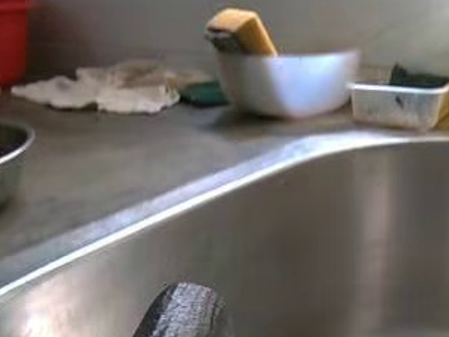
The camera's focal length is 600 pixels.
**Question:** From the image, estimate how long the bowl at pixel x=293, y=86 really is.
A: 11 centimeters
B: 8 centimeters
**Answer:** A

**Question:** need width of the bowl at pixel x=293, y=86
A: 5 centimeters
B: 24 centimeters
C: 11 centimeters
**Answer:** A

